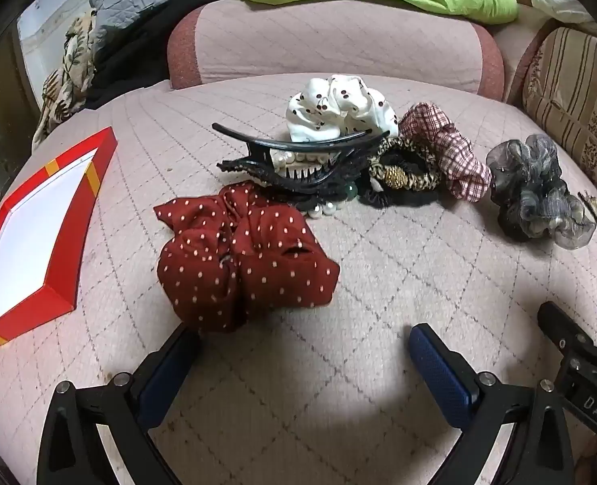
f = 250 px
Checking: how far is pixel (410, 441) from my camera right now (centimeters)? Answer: Approximately 7.0 centimeters.
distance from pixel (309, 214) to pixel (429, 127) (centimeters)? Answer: Somewhere around 10.4 centimeters.
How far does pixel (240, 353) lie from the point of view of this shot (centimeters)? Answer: Depth: 10.1 centimeters.
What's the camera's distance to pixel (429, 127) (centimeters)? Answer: Looks like 14.0 centimeters.
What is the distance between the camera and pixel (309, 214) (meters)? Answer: I'd say 0.152 meters.
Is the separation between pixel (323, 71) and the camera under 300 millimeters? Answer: No
